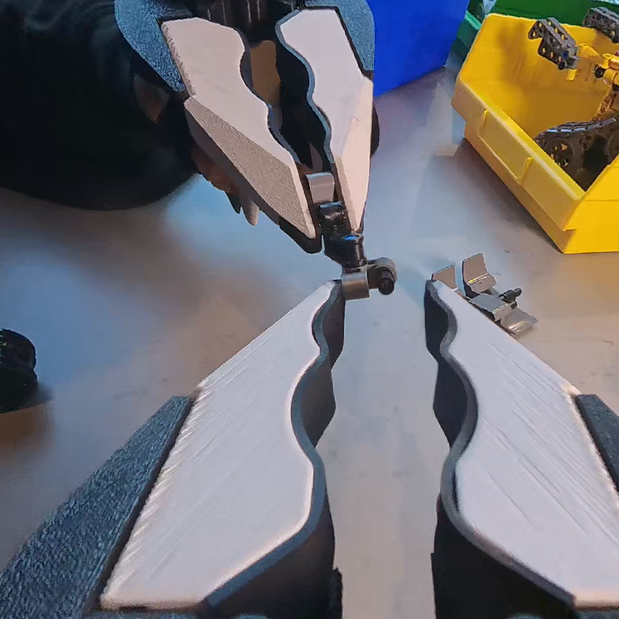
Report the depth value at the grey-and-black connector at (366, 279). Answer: 5.9 inches.
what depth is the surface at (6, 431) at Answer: 9.3 inches.
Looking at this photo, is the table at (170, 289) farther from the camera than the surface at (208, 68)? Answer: Yes.
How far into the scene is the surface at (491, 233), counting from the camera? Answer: 15.2 inches.
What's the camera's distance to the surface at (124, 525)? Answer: 2.9 inches.
